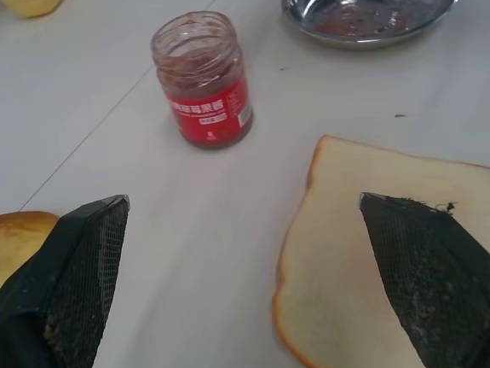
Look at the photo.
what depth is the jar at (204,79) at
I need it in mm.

It's roughly 200 millimetres from the lens.

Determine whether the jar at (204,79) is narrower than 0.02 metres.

no

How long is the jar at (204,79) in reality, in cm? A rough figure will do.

I make the jar at (204,79) about 9 centimetres.

